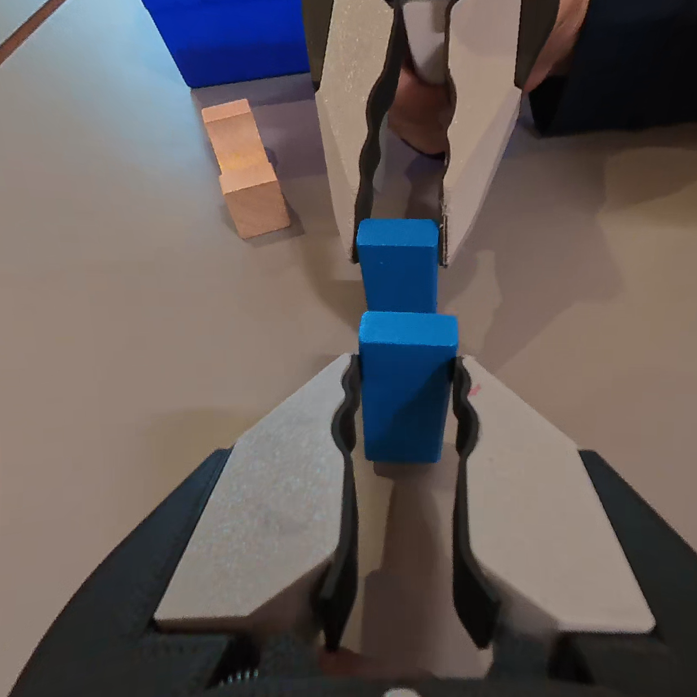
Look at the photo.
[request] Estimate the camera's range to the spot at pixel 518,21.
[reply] 16.8 centimeters
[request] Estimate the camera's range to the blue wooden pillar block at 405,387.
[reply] 14.4 centimeters
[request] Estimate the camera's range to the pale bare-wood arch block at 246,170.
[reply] 26.8 centimeters
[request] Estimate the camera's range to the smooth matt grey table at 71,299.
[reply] 27.0 centimeters
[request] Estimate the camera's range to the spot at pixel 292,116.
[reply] 35.6 centimeters
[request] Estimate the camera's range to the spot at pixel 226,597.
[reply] 6.5 centimeters
